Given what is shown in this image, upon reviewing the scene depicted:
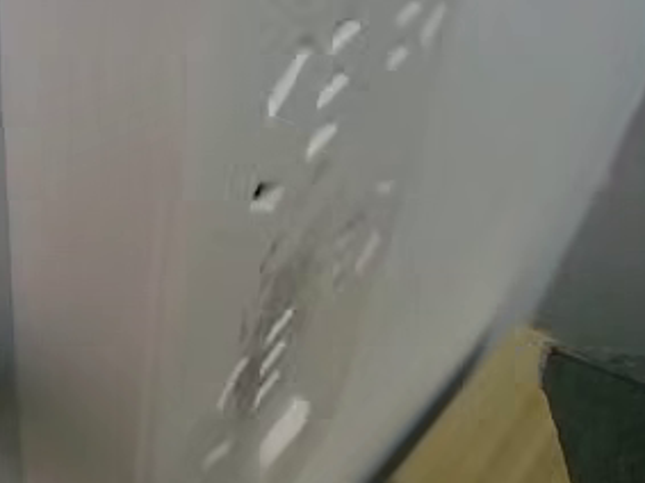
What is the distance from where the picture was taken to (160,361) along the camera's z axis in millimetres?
97

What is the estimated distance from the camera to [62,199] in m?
0.08

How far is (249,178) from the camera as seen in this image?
0.337 ft

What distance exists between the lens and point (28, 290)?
0.292 ft

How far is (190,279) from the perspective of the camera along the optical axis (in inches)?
3.80

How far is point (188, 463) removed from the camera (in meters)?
0.12

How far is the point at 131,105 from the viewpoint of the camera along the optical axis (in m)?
0.08

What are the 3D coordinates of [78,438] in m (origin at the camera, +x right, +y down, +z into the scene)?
(-0.028, 0.023, 0.101)

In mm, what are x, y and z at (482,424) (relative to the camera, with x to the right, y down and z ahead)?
(86, 100, 504)

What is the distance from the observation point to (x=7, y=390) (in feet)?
0.33

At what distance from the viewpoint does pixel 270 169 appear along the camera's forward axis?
108 mm

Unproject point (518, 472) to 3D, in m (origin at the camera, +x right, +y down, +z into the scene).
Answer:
(0.099, 0.119, 0.474)
